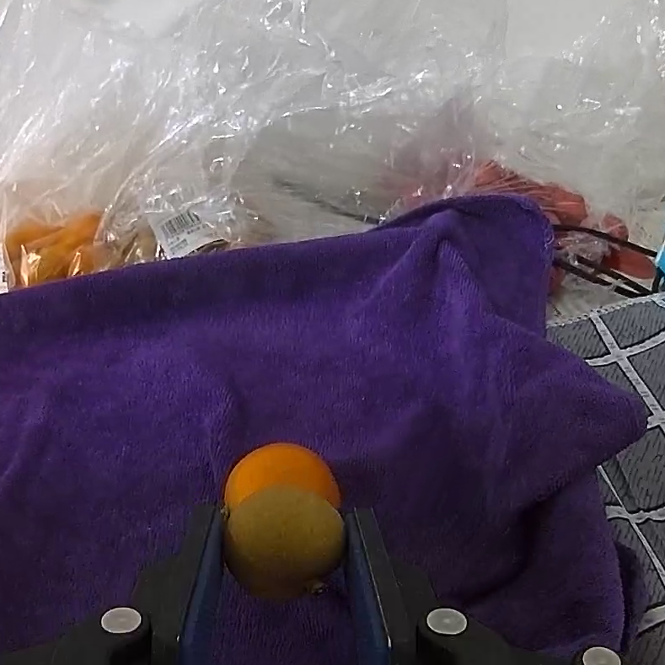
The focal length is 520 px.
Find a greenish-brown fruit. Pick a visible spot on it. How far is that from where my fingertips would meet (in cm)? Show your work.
Where the fingertips would meet: pixel (288, 535), depth ≈ 12.9 cm
Greenish-brown fruit: pixel (285, 538), depth ≈ 10.5 cm
Forward = object depth − fingertip depth = 10.5 − 12.9 = -2.4 cm
Right of the fingertips ≈ -0.1 cm
Down from the fingertips ≈ -0.6 cm
Distance = √(forward² + right² + down²) = √((-2.4)² + (-0.1)² + (-0.6)²) = 2.5 cm
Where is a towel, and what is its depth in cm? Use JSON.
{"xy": [74, 412], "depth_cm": 22.5}
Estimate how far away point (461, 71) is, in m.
0.195
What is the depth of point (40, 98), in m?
0.287
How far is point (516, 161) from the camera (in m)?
0.280
